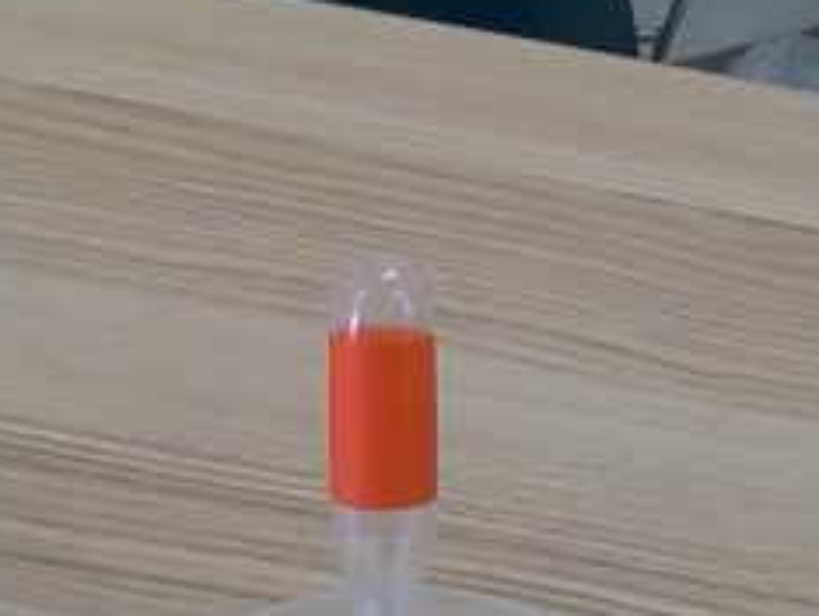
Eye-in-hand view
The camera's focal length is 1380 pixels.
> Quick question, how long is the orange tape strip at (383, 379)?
roughly 2.2 centimeters
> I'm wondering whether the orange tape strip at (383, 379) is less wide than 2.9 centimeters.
yes
